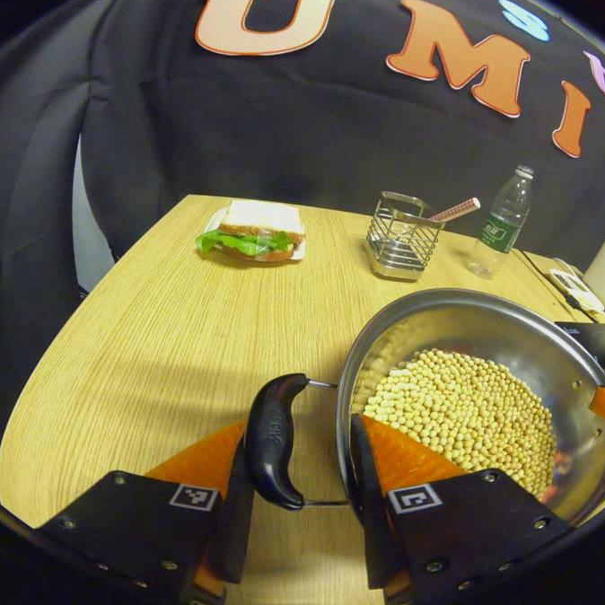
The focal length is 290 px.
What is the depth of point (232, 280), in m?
0.317
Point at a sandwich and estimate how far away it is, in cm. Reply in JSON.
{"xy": [259, 234], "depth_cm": 33.9}
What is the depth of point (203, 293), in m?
0.289
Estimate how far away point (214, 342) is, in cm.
23.7
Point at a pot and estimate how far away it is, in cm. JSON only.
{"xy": [467, 321], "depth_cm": 23.1}
